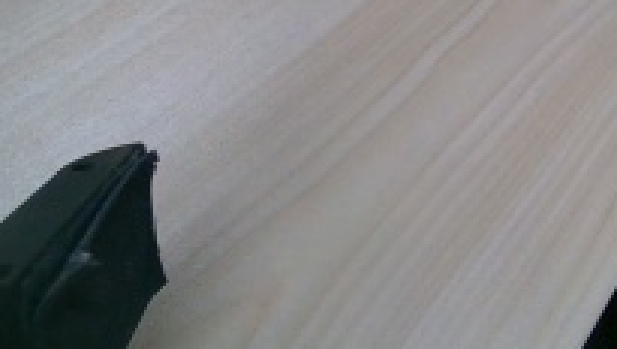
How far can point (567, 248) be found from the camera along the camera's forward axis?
0.597 ft

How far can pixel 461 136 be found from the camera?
18.1 centimetres

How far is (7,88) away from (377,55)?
0.093 metres

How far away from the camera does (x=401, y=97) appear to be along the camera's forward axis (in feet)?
0.582

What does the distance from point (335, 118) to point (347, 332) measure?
0.174 feet

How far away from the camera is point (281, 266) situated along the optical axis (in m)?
0.151

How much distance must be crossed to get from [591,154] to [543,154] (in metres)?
0.019

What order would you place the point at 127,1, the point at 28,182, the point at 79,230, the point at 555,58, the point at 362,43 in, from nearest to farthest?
the point at 79,230 < the point at 28,182 < the point at 127,1 < the point at 362,43 < the point at 555,58

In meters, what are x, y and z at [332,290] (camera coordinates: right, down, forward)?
(0.006, 0.027, 0.153)

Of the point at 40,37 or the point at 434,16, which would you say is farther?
the point at 434,16

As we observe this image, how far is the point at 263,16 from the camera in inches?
6.68

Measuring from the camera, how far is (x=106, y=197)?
8.5 centimetres

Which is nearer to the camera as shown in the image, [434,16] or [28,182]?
[28,182]

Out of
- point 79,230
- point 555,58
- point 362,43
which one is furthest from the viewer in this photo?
point 555,58

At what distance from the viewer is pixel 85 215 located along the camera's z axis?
0.260ft

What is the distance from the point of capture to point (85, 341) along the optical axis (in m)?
0.079

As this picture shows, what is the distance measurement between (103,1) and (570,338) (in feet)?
0.478

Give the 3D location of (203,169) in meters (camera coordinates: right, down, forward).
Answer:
(-0.024, -0.001, 0.151)

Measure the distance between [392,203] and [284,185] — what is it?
29mm

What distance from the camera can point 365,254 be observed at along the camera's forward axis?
0.159 meters

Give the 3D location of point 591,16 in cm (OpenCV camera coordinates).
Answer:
(9.7, -5.5, 21.8)

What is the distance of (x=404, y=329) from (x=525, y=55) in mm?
97
